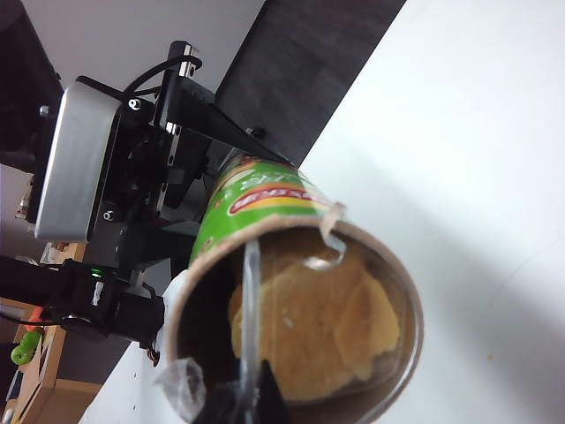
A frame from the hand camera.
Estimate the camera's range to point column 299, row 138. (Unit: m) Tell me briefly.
About 2.05 m.
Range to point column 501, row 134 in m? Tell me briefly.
It's roughly 0.33 m from the lens.
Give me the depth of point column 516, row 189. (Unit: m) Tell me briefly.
Estimated at 0.30 m.
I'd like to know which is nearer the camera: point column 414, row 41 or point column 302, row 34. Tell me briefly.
Closer: point column 414, row 41
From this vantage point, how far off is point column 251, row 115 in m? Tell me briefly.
Approximately 2.69 m.
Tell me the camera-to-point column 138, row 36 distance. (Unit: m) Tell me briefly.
It's roughly 2.80 m from the lens.
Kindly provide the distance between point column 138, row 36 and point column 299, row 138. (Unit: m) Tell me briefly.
I get 1.57 m.
